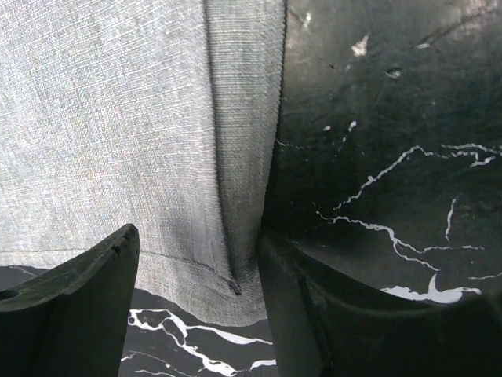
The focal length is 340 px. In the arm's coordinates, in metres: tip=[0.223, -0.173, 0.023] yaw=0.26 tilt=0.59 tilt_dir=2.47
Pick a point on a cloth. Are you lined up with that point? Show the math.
Cloth: at (78, 113)
Where the gripper would land: (201, 226)
Gap right in the picture: about -0.066 m
Gap up in the picture: about 0.045 m
Picture right, in the arm's axes = (cos(yaw), sin(yaw)) = (cos(0.26), sin(0.26)) = (0.966, 0.257)
Picture up, in the arm's axes = (-sin(yaw), cos(yaw)) = (-0.257, 0.966)
Move = gap right * picture right + gap up * picture up = -0.066 * (0.966, 0.257) + 0.045 * (-0.257, 0.966) = (-0.075, 0.027) m
Target = tip + move = (0.223, -0.173) + (-0.075, 0.027) = (0.148, -0.146) m
Length of the move = sqrt((-0.075)^2 + 0.027^2) = 0.080 m
Lined up (within 0.02 m)? 0.080 >= 0.02, so no
